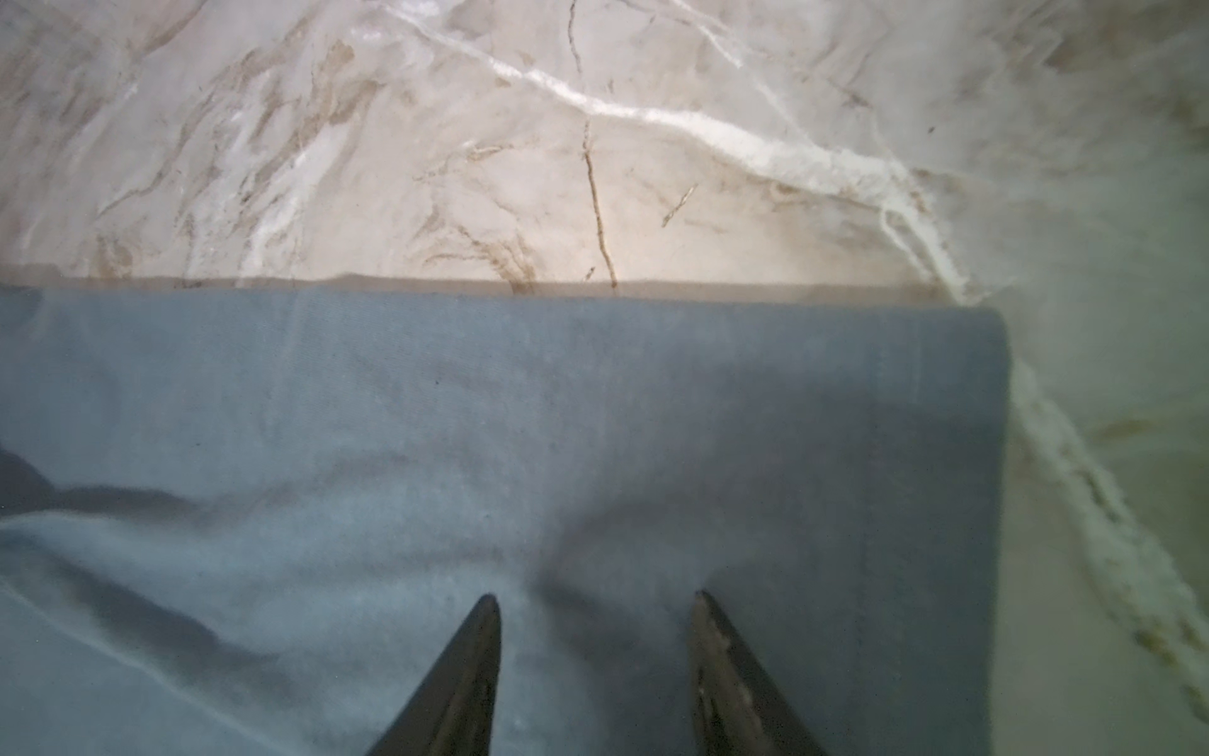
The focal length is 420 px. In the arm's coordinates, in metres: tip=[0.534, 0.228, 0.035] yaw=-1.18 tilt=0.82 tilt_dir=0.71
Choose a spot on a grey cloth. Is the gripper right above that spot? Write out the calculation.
Grey cloth: pixel (283, 468)
Going straight down, the gripper lands at: (605, 606)
Offset right in the image ≈ -0.110 m
Offset up in the image ≈ 0.035 m
Image right, in the arm's axes = (cos(yaw), sin(yaw)) = (cos(-1.18), sin(-1.18)) = (0.381, -0.925)
Image up, in the arm's axes = (-sin(yaw), cos(yaw)) = (0.925, 0.381)
Move = offset right × image right + offset up × image up = -0.110 × (0.381, -0.925) + 0.035 × (0.925, 0.381) = (-0.010, 0.115) m
Goal = tip + move = (0.534, 0.228) + (-0.010, 0.115) = (0.524, 0.343) m
Distance to move = √((-0.010)² + 0.115²) = 0.115 m
Lined up (within 0.02 m)? 0.115 ≥ 0.02, so no
